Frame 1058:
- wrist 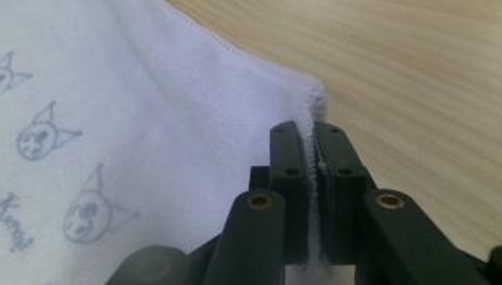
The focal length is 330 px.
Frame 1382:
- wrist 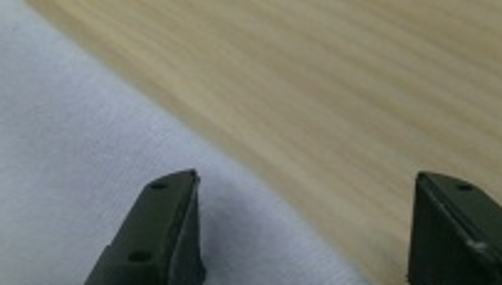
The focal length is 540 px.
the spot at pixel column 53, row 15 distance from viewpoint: 0.16 metres
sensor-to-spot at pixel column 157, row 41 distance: 0.15 metres
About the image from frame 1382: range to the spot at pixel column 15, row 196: 0.12 metres
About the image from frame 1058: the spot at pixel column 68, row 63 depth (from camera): 0.18 metres
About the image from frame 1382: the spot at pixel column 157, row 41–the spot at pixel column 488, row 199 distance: 0.10 metres
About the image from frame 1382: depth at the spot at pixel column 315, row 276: 0.09 metres
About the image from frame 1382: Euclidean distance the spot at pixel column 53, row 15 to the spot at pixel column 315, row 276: 0.11 metres
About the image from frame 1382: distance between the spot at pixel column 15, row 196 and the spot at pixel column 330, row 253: 0.07 metres
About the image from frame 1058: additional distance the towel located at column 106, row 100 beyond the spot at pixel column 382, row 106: 0.03 metres
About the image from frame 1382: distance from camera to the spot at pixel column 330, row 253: 0.10 metres
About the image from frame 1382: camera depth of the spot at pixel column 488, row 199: 0.08 metres
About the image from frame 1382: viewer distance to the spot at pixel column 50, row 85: 0.14 metres
